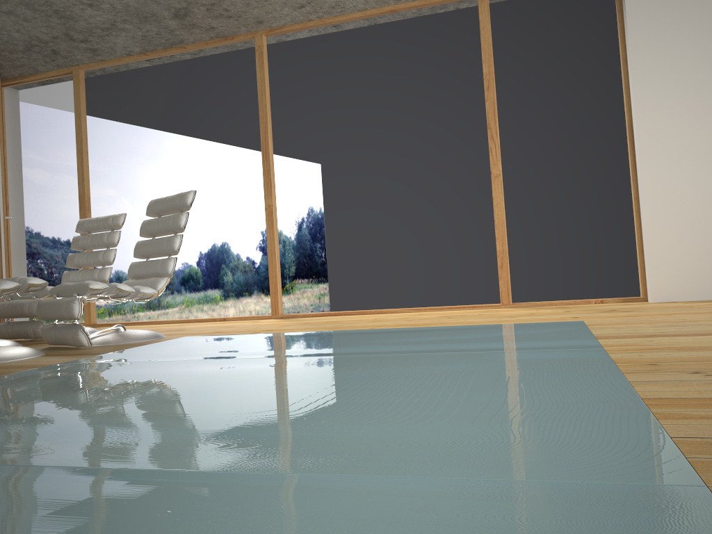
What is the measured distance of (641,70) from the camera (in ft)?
14.0

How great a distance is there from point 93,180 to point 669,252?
4.87m

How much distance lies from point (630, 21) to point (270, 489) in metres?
4.37

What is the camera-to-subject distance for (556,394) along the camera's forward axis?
1523 millimetres

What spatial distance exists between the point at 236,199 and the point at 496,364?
12.1 feet

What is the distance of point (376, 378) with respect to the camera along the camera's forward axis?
1.93 meters

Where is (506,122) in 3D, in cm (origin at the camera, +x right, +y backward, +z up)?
(114, -467, 96)

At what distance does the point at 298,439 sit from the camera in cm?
126

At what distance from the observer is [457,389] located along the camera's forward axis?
1665 mm

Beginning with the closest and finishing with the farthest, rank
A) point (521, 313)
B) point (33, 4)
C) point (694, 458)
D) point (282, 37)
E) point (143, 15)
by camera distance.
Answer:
point (694, 458) → point (521, 313) → point (33, 4) → point (143, 15) → point (282, 37)

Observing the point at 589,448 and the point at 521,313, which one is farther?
the point at 521,313

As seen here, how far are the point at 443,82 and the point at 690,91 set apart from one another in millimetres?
1722

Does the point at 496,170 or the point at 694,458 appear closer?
the point at 694,458

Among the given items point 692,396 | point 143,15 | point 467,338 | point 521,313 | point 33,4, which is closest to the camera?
point 692,396

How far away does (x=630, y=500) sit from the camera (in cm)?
83

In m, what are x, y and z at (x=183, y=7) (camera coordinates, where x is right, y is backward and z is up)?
(-1.32, -4.71, 1.84)

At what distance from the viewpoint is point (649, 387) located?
1534 mm

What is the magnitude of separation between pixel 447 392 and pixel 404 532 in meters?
0.88

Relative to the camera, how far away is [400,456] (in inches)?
43.3

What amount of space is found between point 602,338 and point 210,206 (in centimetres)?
373

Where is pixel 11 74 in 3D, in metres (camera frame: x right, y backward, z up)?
(-3.28, -5.88, 1.66)

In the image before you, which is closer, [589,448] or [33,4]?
[589,448]

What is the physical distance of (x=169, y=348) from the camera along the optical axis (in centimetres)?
328
